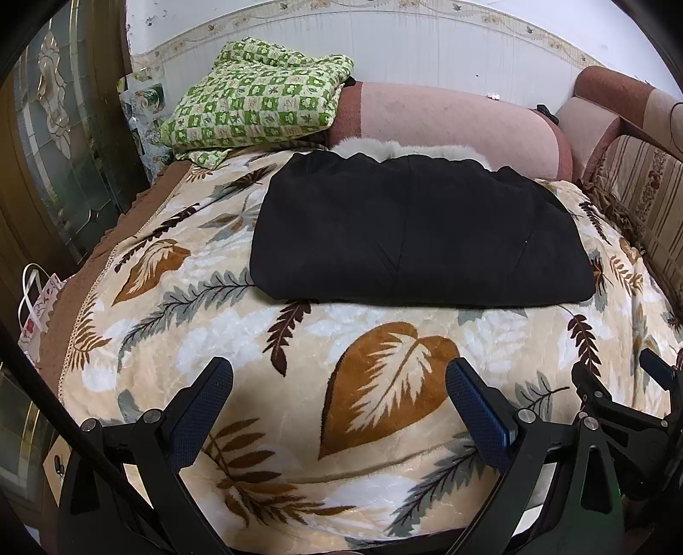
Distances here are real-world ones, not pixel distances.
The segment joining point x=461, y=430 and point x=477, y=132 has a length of 0.696 meters.
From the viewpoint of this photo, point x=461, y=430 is 0.184 meters away.
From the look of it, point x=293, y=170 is 0.334 meters from the camera.
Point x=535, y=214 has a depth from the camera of 0.269 meters.
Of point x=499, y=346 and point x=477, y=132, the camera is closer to point x=499, y=346.
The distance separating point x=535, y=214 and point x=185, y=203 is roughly 0.661 meters.
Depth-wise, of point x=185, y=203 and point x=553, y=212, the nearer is point x=553, y=212.
